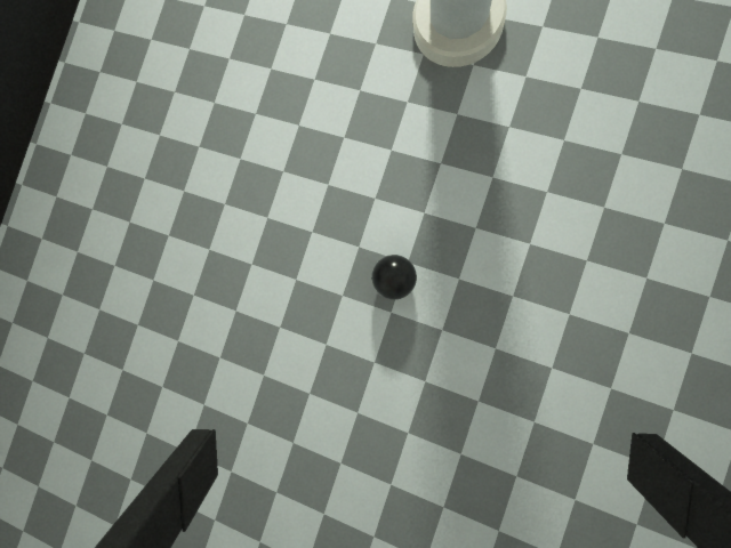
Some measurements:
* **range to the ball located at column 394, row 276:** 36 cm
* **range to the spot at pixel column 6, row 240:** 48 cm
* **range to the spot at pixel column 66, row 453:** 45 cm
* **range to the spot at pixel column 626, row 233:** 37 cm
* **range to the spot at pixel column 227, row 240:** 43 cm
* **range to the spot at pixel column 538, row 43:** 39 cm
